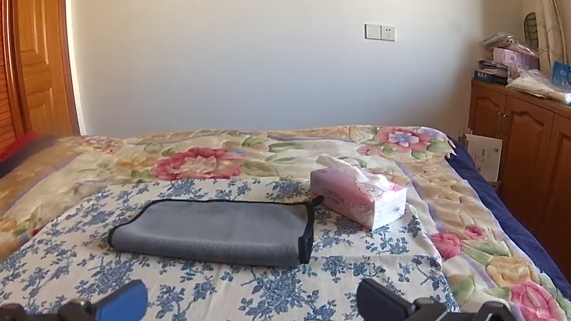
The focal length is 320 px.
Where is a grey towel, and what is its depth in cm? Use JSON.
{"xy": [238, 232], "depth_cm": 47.7}
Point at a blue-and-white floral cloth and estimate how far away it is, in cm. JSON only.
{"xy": [210, 316], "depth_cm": 33.4}
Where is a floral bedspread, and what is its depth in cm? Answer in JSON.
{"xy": [484, 267], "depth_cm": 40.4}
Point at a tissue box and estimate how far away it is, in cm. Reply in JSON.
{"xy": [372, 207], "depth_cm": 46.1}
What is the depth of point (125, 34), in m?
1.656
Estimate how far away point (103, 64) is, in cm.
176.3
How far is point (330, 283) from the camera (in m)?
0.374
